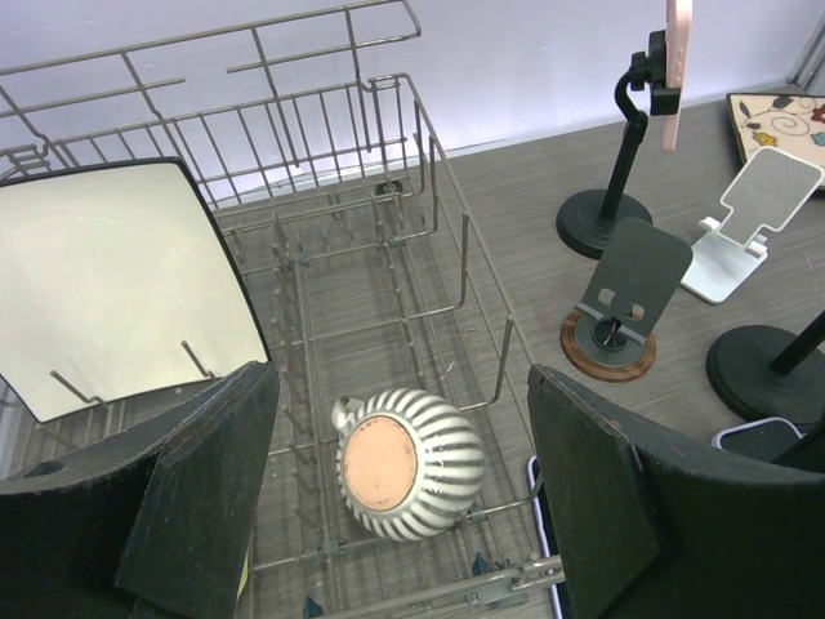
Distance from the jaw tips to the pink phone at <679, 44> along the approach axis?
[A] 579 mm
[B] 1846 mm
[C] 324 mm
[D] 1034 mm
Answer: [C]
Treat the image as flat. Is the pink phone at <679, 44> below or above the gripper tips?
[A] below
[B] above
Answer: [B]
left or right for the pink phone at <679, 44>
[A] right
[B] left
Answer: [A]
